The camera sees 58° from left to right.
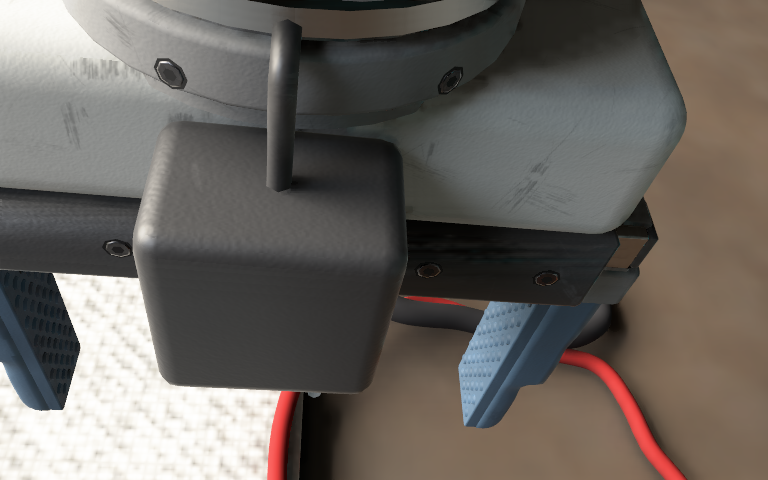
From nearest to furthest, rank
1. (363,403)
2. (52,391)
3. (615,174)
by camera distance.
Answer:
(615,174) < (52,391) < (363,403)

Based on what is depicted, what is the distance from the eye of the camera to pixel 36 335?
0.163 m

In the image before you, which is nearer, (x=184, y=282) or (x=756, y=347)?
(x=184, y=282)

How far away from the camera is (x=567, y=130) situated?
9.3 centimetres

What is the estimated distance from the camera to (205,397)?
0.300 metres

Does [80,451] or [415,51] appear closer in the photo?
[415,51]

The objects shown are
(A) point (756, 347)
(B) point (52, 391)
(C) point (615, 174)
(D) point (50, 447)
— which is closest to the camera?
(C) point (615, 174)

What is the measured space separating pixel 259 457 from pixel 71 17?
0.770 ft

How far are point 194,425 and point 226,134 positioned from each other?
0.759 ft

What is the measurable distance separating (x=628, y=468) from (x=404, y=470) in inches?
4.18

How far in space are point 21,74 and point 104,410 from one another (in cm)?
23.7

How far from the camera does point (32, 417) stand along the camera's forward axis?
0.932ft

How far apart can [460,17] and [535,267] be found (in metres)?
0.053

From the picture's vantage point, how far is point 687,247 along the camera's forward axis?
0.418 m

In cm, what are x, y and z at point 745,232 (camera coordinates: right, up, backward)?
(22.4, 0.5, -43.4)

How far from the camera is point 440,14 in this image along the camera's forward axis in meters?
0.075

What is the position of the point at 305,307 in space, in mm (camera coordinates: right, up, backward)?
(-10, -8, -86)

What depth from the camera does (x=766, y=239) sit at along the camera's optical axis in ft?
1.420

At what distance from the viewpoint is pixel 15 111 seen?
88mm

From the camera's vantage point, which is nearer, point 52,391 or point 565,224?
point 565,224

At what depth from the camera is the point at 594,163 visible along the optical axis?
97mm

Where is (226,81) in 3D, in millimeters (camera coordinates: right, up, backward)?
(-17, 17, -75)

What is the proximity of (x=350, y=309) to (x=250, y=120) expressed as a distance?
2.6 centimetres
